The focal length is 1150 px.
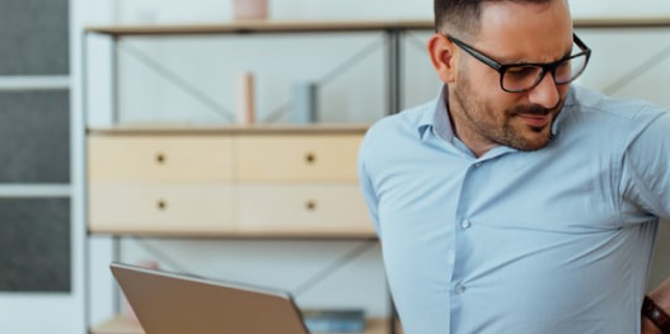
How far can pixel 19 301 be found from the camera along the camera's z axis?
4459 millimetres

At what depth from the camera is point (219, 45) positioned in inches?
169

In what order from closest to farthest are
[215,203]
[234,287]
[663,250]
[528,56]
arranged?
[234,287]
[528,56]
[663,250]
[215,203]

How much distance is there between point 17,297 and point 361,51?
5.43ft

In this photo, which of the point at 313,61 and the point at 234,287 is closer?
the point at 234,287

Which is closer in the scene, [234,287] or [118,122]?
[234,287]

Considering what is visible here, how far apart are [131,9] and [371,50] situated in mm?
930

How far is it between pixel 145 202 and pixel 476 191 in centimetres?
227

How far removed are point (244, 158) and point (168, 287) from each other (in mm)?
2548

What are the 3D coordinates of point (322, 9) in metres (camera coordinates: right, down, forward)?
(-0.05, -0.58, 4.21)

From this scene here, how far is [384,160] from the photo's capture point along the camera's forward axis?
1.91 m

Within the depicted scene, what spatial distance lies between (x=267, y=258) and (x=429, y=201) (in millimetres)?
2522

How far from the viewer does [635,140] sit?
66.5 inches

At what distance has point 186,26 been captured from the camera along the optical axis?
387cm

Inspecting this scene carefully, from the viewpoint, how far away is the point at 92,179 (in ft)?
12.7

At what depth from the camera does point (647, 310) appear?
1.79 meters

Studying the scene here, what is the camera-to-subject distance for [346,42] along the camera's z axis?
4.22 metres

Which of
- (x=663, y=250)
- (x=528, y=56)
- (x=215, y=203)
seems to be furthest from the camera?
(x=215, y=203)

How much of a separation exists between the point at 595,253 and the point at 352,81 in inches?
101

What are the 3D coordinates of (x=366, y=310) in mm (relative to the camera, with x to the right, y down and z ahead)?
(117, 531, 4243)

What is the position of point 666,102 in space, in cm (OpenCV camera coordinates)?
(116, -23, 406)

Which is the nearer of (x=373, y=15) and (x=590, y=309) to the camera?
(x=590, y=309)

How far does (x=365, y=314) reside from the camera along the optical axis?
422 centimetres
